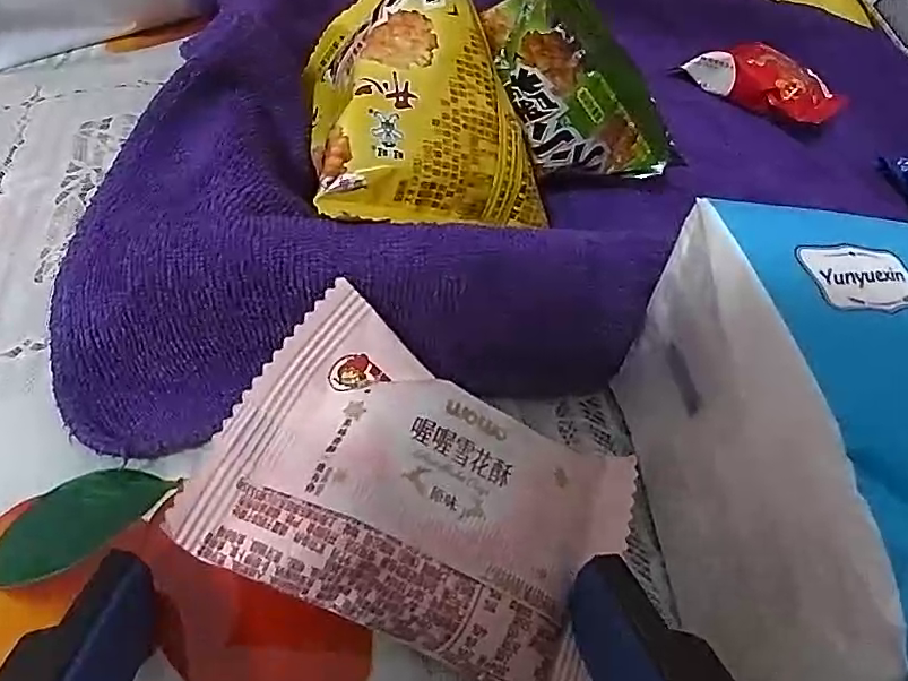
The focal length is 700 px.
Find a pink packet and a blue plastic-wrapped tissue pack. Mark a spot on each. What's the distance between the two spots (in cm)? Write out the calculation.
Pink packet: pixel (360, 483), depth ≈ 11.4 cm
Blue plastic-wrapped tissue pack: pixel (899, 442), depth ≈ 7.7 cm
Difference in the image plane ≈ 7.6 cm
Depth difference = 11.4 - 7.7 = 3.7 cm
Total distance = √(difference in the image plane² + depth difference²) = √(7.6² + 3.7²) = 8.5 cm
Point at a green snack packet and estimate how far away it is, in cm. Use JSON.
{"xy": [579, 95], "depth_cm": 15.9}
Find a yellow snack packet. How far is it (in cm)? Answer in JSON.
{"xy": [416, 130], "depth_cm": 13.6}
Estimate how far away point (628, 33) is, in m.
0.267
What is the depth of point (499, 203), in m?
0.153
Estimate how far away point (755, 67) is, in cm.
23.0
